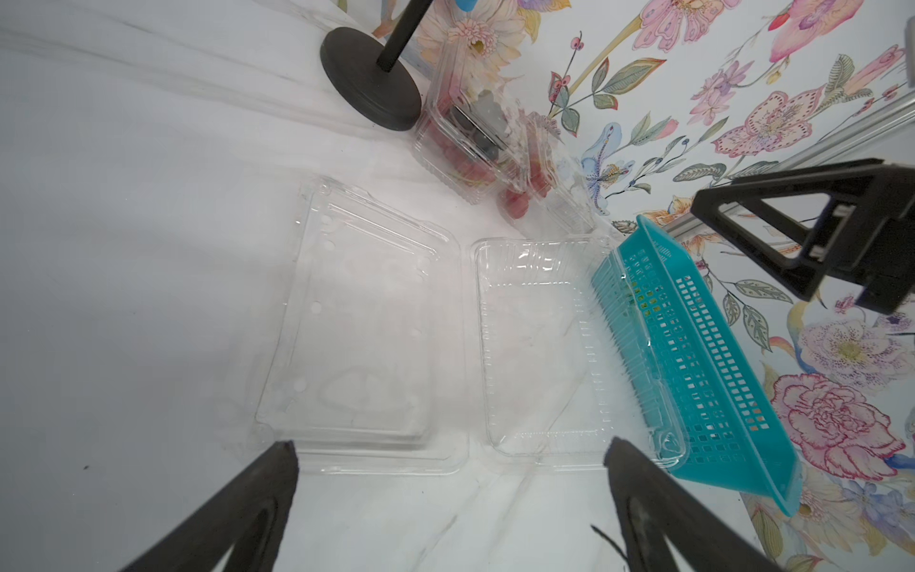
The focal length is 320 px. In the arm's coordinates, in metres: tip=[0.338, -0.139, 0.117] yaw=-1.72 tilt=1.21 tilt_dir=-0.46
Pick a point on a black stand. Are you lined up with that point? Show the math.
Black stand: at (370, 78)
Where the gripper would land if it went straight down: (317, 487)
Gap right in the image ≈ -0.038 m (measured in the arm's xy plane; from this camera angle, the point appears right of the landing spot)
Gap up in the image ≈ 0.316 m
Image right, in the arm's axes = (cos(yaw), sin(yaw)) = (cos(-1.72), sin(-1.72)) = (-0.149, -0.989)
Image up, in the arm's axes = (-sin(yaw), cos(yaw)) = (0.989, -0.149)
Move = gap right × image right + gap up × image up = -0.038 × (-0.149, -0.989) + 0.316 × (0.989, -0.149) = (0.318, -0.010) m
New position = tip + move = (0.338, -0.139) + (0.318, -0.010) = (0.656, -0.149) m
Distance to move = √(0.318² + (-0.010)²) = 0.318 m
Lined up (within 0.02 m)? 0.318 ≥ 0.02, so no
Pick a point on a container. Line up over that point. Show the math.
Container: at (472, 141)
Where the gripper would land if it went straight down: (317, 487)
Gap right in the image ≈ 0.057 m
Gap up in the image ≈ 0.264 m
Image right, in the arm's axes = (cos(yaw), sin(yaw)) = (cos(-1.72), sin(-1.72)) = (-0.149, -0.989)
Image up, in the arm's axes = (-sin(yaw), cos(yaw)) = (0.989, -0.149)
Move = gap right × image right + gap up × image up = 0.057 × (-0.149, -0.989) + 0.264 × (0.989, -0.149) = (0.253, -0.096) m
New position = tip + move = (0.338, -0.139) + (0.253, -0.096) = (0.591, -0.235) m
Distance to move = √(0.253² + (-0.096)²) = 0.271 m
Lined up already (within 0.02 m)? 0.271 ≥ 0.02, so no
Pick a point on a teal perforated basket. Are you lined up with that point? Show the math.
Teal perforated basket: at (741, 449)
Where the gripper would land if it went straight down: (317, 487)
Gap right in the image ≈ 0.400 m
Gap up in the image ≈ 0.047 m
Image right, in the arm's axes = (cos(yaw), sin(yaw)) = (cos(-1.72), sin(-1.72)) = (-0.149, -0.989)
Image up, in the arm's axes = (-sin(yaw), cos(yaw)) = (0.989, -0.149)
Move = gap right × image right + gap up × image up = 0.400 × (-0.149, -0.989) + 0.047 × (0.989, -0.149) = (-0.013, -0.403) m
New position = tip + move = (0.338, -0.139) + (-0.013, -0.403) = (0.325, -0.542) m
Distance to move = √((-0.013)² + (-0.403)²) = 0.403 m
Lined up (within 0.02 m)? 0.403 ≥ 0.02, so no
